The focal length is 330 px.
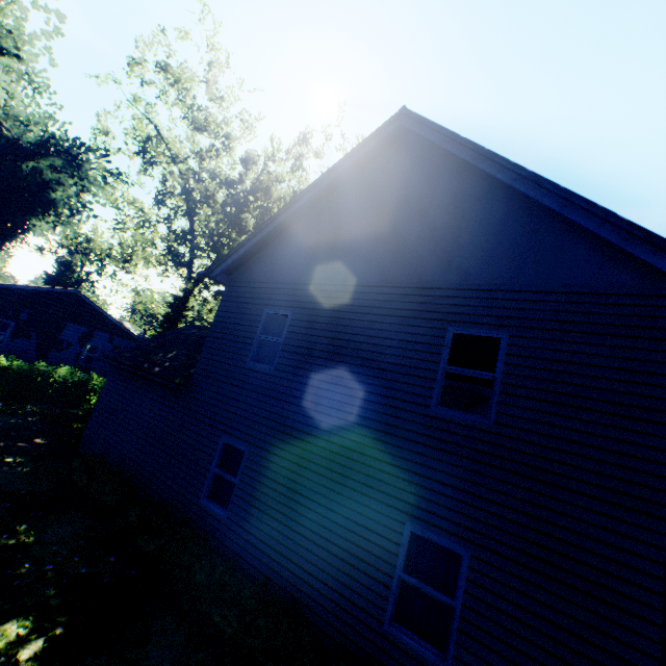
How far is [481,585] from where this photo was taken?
4832 mm

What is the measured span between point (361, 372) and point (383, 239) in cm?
318

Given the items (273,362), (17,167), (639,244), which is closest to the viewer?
(639,244)

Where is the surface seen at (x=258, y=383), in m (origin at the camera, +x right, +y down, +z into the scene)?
(-1.88, 1.28, 8.43)

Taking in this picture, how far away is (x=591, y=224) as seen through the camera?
5145 mm

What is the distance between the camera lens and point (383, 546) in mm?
5680

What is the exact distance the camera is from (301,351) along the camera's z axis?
805 centimetres

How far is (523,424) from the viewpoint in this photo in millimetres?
5199

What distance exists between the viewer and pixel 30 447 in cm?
1109

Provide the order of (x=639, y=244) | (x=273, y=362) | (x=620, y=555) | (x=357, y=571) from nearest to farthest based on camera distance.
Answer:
(x=620, y=555) → (x=639, y=244) → (x=357, y=571) → (x=273, y=362)

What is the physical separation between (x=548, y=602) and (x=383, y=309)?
525 centimetres

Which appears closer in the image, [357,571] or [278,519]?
[357,571]

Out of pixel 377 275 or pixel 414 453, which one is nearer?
pixel 414 453

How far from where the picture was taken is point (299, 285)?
8.81 meters

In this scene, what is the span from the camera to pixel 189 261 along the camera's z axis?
29000 millimetres

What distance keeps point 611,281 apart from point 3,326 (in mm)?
48619

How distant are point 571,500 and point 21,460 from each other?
13590mm

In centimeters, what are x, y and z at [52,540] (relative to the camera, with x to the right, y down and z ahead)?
(-562, 416, 667)

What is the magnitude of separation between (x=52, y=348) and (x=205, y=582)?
23.4 metres

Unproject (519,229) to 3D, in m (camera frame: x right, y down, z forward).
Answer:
(3.49, -1.94, 6.23)

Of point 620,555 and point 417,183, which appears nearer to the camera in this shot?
point 620,555

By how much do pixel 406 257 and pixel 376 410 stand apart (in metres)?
3.37

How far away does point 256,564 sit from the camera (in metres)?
6.82
